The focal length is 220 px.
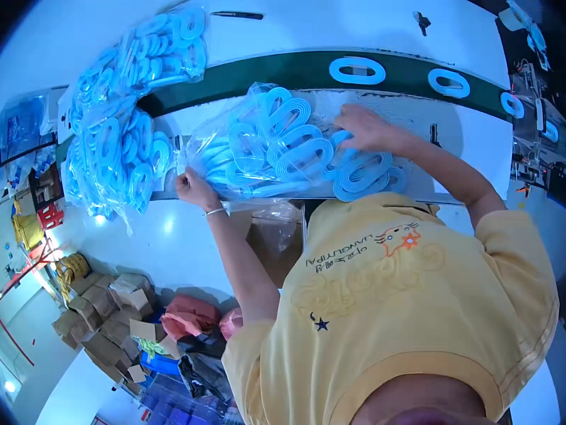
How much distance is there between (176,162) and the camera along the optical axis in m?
0.510

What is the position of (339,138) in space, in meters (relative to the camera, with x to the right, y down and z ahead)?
(0.111, -0.148, 0.407)

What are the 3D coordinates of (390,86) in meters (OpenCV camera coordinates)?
(0.263, -0.319, 0.434)

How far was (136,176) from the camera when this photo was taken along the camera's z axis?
45.6cm

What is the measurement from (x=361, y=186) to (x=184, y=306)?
207.5 centimetres

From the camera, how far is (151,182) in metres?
0.507

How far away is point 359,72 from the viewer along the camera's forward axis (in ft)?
1.235

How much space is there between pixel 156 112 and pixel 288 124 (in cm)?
42.5

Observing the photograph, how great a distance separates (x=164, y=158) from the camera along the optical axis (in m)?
0.485

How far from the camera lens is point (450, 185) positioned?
0.286 meters

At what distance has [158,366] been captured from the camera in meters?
1.748

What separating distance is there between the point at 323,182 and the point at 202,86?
0.379m

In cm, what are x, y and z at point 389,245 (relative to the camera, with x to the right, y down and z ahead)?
(10.6, 3.2, 19.8)

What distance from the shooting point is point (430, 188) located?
15.74 inches

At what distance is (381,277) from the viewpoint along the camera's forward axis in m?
0.186
